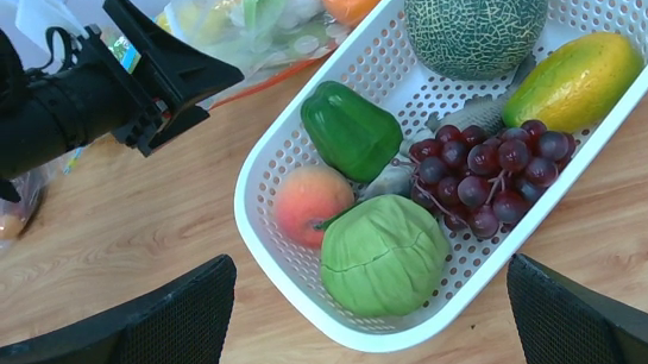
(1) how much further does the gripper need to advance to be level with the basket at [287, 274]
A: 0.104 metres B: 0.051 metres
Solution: A: 0.104 metres
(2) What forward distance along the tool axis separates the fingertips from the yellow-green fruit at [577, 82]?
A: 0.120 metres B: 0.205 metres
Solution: B: 0.205 metres
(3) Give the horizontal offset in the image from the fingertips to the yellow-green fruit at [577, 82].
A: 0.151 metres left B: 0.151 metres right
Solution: B: 0.151 metres right
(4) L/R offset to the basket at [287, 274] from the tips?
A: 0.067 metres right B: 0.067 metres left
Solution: B: 0.067 metres left
